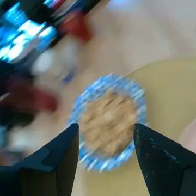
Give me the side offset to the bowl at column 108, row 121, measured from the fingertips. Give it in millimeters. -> That's 26mm right.
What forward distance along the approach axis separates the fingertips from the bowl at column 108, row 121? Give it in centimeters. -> 21.3cm ahead.
